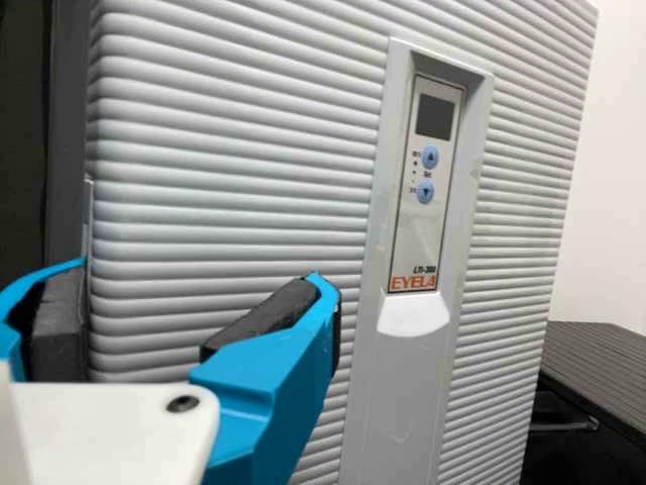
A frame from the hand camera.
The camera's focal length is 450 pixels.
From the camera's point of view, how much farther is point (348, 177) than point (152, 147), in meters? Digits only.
0.047
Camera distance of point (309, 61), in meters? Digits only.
0.182
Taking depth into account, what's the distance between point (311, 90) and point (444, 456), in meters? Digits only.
0.226
